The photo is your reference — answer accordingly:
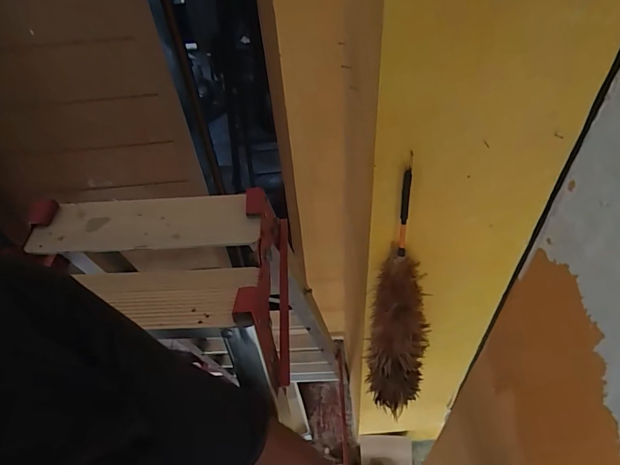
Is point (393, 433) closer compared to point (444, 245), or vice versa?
point (444, 245)

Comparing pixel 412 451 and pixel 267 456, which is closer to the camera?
pixel 267 456

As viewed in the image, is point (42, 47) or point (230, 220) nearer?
point (230, 220)

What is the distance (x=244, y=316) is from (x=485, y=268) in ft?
2.48

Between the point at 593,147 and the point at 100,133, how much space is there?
1.74 meters

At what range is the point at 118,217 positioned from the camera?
0.50m

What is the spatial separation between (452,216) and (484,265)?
16.2 centimetres

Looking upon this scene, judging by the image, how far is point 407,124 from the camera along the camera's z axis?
0.78 m

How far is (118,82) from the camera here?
4.706 feet

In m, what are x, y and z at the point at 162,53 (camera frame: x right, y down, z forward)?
(-0.491, -0.597, 1.309)

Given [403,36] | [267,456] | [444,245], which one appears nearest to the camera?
[267,456]

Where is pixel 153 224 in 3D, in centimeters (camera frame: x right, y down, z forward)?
(-19.7, -1.0, 49.6)

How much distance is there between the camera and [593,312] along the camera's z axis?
0.845ft

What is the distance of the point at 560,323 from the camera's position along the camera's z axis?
34.1 cm

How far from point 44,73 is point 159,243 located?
1446 mm

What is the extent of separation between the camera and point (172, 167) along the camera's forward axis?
1.61 m

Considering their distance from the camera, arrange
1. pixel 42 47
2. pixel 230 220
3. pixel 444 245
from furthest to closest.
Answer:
pixel 42 47 > pixel 444 245 > pixel 230 220

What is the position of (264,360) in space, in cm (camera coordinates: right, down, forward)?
(-4.8, 13.3, 40.9)

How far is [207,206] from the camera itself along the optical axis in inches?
19.67

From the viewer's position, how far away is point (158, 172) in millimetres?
1638

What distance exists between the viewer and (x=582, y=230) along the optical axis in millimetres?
261

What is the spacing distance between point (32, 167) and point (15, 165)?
3.02 inches

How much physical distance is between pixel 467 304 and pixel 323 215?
2.876ft
